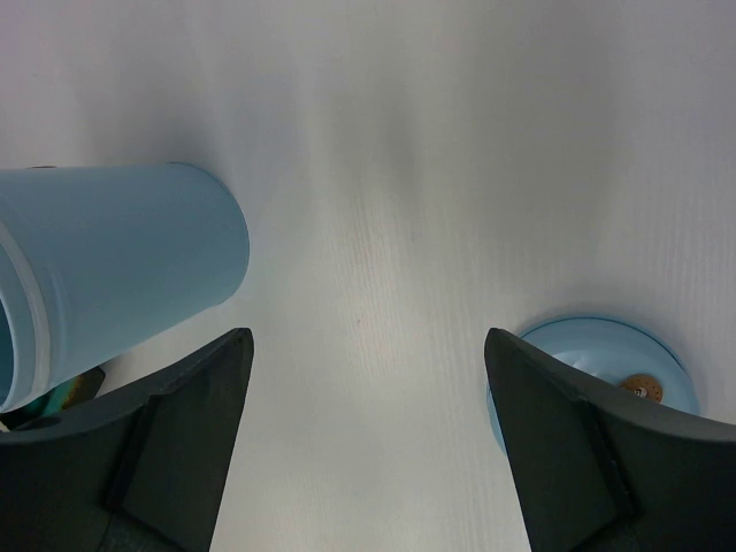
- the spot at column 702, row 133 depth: 21 cm
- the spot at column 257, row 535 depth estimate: 38 cm
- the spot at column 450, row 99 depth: 24 cm
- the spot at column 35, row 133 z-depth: 34 cm
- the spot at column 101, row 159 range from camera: 32 cm
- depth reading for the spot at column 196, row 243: 26 cm
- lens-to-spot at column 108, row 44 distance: 30 cm
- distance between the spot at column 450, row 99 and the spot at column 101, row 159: 25 cm
